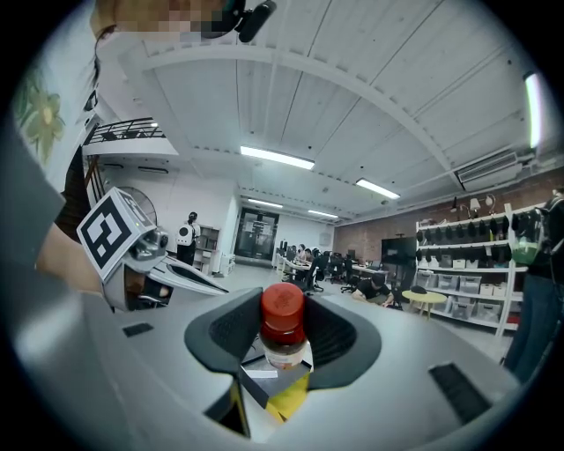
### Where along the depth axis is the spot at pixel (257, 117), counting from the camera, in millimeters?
About 1664 millimeters from the camera.

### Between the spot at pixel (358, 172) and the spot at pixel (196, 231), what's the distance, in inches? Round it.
~154 inches

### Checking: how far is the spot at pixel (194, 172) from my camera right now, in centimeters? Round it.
Roughly 359 centimeters from the viewpoint.

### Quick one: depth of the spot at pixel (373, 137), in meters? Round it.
It's about 1.60 meters away.

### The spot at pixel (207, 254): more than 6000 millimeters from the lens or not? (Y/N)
N

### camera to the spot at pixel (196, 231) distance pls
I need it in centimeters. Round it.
Estimated at 282 centimeters.

